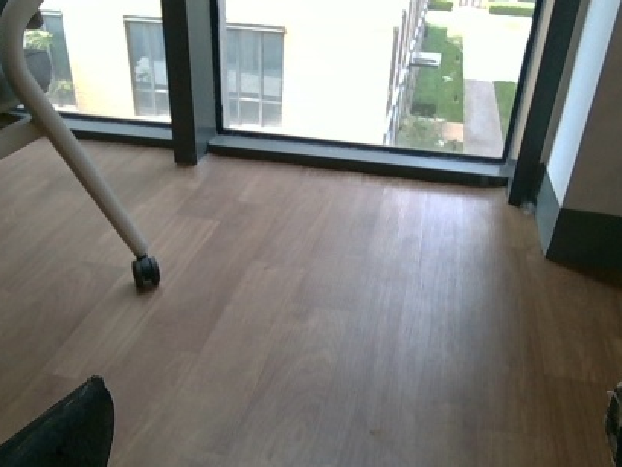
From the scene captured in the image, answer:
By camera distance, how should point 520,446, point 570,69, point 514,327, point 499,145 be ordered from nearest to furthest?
1. point 520,446
2. point 514,327
3. point 570,69
4. point 499,145

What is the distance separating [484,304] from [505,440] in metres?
0.287

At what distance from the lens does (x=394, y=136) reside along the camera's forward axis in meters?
1.556

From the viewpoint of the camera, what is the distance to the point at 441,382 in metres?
0.796

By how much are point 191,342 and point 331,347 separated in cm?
20.0

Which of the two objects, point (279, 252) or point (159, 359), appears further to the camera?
point (279, 252)

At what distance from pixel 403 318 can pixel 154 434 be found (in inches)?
15.96

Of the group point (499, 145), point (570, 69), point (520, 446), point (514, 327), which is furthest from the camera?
point (499, 145)

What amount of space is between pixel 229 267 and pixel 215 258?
44mm

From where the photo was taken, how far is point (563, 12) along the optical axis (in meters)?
1.135

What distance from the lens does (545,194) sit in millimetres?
1215

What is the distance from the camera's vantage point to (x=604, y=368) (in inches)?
32.61

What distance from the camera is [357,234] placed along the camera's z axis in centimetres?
115.7

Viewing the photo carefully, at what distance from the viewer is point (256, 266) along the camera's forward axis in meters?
1.047

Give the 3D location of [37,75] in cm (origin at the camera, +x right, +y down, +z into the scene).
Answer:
(-33.5, -19.2, 74.7)

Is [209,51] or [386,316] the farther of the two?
[209,51]

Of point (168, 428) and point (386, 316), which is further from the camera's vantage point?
point (386, 316)

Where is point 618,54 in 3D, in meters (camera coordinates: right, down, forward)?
(0.478, -0.277, 0.967)

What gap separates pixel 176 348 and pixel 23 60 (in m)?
0.415

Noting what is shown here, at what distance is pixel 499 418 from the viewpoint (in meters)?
0.740

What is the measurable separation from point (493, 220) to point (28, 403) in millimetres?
896

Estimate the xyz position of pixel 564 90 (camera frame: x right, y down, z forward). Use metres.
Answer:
(0.485, -0.271, 1.184)

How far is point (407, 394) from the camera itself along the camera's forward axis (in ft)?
2.542
